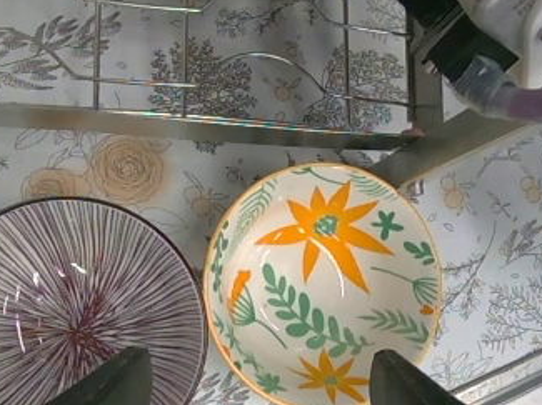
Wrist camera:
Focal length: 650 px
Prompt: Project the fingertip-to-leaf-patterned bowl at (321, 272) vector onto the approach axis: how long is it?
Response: 6.0 in

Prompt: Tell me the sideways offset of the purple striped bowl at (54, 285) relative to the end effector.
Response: 3.9 in to the left

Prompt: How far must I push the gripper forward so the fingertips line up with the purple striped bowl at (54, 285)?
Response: 4.4 in

